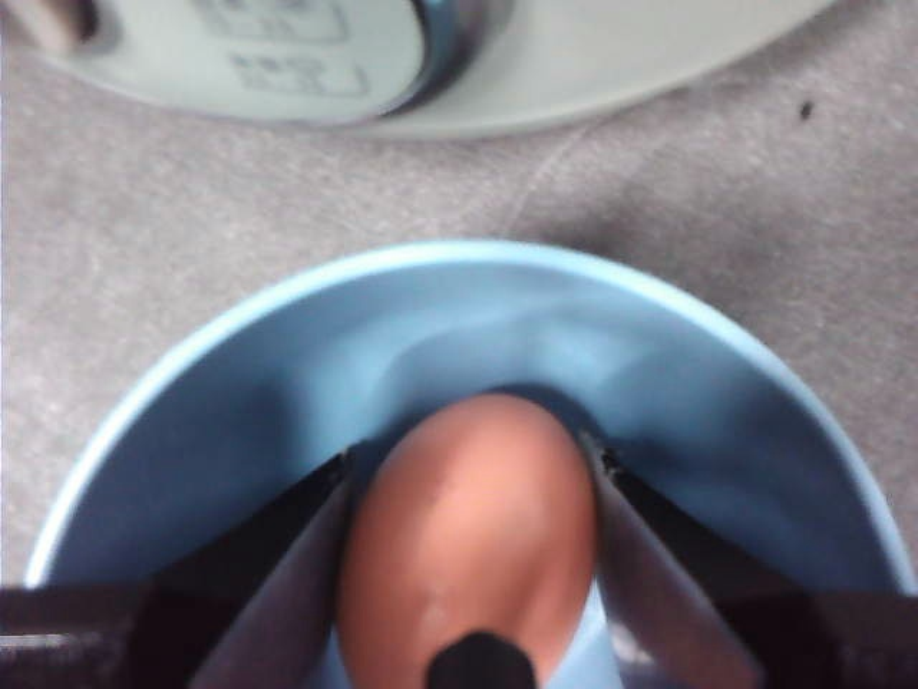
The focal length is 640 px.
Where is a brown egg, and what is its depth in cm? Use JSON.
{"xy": [474, 537], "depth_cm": 10.1}
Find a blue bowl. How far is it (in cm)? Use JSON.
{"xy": [367, 340], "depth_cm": 11.8}
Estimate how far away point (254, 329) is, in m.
0.094
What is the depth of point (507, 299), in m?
0.105
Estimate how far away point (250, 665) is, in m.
0.083
